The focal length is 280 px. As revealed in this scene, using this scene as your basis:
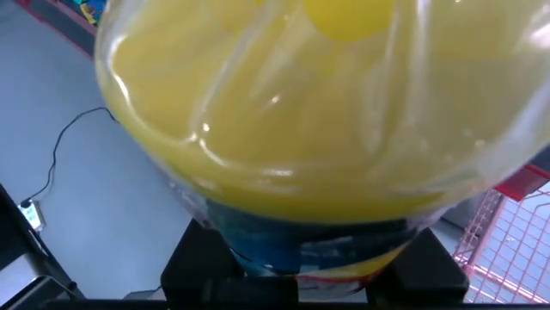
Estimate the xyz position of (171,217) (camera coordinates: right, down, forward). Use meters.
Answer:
(-0.472, 0.290, 1.309)

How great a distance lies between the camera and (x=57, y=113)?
1677 millimetres

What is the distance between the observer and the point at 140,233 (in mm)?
1307

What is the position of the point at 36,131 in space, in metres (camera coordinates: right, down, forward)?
(-1.381, -0.136, 1.644)

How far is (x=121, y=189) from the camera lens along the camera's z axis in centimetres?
141.9

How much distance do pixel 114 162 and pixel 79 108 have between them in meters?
0.476

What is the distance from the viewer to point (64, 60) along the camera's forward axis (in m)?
1.834

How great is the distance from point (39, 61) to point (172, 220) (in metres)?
1.505

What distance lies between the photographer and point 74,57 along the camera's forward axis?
1.835 metres

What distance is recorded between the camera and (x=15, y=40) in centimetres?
194.6

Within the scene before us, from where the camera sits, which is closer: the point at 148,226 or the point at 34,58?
the point at 148,226

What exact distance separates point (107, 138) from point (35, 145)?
440 millimetres

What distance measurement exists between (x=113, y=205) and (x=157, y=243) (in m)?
0.333

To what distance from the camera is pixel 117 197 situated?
140.6 cm

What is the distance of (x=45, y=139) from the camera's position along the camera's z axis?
1615mm

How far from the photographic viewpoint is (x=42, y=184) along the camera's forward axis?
1.502 m

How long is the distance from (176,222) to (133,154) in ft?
1.524

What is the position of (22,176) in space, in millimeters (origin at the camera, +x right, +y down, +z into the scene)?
(-1362, 121, 1534)

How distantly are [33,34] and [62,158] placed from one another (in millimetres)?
1055

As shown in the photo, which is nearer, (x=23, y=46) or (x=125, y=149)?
(x=125, y=149)

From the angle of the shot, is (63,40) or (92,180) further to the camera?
(63,40)
